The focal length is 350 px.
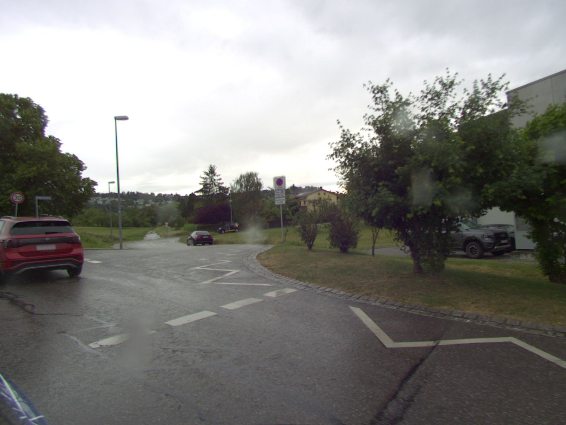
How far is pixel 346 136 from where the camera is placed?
649 centimetres

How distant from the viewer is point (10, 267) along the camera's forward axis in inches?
285

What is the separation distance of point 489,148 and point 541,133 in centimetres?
231

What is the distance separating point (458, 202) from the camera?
18.3ft

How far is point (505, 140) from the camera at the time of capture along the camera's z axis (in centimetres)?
576

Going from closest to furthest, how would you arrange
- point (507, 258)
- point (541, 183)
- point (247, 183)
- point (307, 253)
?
1. point (541, 183)
2. point (307, 253)
3. point (507, 258)
4. point (247, 183)

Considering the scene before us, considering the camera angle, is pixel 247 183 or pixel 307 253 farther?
pixel 247 183

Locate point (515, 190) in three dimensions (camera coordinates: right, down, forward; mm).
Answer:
(3829, -352, 5747)

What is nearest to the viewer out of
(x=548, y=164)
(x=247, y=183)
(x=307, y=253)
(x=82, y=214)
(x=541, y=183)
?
(x=541, y=183)

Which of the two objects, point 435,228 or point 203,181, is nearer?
point 435,228

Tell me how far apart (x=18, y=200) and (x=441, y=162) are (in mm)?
23330

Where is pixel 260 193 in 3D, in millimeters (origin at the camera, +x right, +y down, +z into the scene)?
(-4654, -3816, 73295)

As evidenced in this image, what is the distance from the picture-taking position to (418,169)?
6.02 metres

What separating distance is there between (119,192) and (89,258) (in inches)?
579

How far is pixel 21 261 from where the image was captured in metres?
7.30

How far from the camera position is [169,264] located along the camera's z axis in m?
11.3

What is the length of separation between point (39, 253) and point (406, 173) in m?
7.58

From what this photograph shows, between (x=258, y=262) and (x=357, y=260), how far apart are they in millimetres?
3101

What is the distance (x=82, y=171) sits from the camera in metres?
26.7

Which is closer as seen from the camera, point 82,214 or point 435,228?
point 435,228

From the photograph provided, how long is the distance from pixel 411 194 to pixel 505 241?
11.5m

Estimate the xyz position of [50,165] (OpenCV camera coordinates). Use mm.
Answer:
(-15336, -2981, 23511)

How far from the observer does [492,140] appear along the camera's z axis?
582cm
